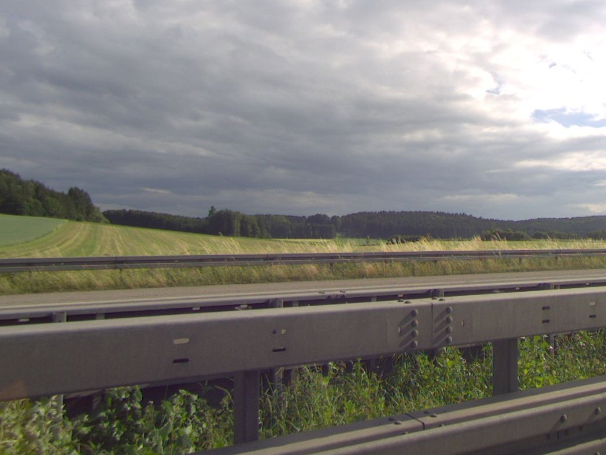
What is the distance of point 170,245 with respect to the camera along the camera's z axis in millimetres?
16620

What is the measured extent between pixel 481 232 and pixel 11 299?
15202mm

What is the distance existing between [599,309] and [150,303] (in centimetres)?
864

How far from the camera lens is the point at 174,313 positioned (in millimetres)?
10200

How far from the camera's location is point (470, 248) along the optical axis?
19.9m

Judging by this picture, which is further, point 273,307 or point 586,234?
point 586,234

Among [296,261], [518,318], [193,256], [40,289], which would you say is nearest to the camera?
[518,318]

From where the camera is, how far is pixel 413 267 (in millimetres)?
18369

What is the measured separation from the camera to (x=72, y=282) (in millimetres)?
14276

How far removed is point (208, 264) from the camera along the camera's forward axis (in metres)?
16.1

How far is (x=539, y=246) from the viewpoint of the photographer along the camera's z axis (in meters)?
21.2

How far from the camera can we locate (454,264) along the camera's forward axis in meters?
19.1

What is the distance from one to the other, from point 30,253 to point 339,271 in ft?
26.5

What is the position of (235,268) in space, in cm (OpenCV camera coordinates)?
(-182, 109, 1610)

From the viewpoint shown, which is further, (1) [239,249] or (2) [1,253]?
(1) [239,249]

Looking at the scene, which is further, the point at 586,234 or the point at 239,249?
the point at 586,234

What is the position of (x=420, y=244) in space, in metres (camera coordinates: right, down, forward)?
(4.19, 0.58, 19.89)

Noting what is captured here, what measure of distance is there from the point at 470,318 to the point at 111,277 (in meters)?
9.20

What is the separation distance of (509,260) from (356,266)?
664cm

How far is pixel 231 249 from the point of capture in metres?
16.2

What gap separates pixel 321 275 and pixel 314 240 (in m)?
2.39

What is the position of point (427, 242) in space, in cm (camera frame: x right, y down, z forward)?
(453, 55, 2030)

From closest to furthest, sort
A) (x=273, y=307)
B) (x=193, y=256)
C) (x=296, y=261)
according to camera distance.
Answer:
(x=273, y=307), (x=193, y=256), (x=296, y=261)
